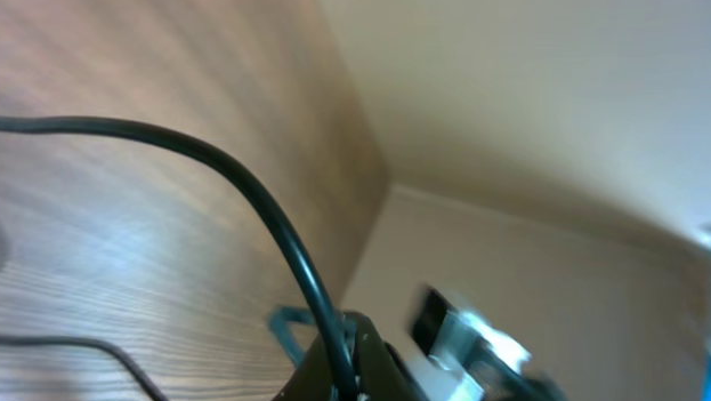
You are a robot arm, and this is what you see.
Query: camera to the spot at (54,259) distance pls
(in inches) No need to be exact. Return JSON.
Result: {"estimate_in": 14}
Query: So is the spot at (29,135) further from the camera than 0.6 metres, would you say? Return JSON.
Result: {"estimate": false}
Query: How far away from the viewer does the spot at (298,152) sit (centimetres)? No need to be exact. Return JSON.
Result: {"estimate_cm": 67}
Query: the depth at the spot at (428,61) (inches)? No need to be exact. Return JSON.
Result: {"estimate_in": 25}
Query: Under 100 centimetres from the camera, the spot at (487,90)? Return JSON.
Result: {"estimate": true}
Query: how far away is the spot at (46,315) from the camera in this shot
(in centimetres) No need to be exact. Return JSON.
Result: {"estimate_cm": 37}
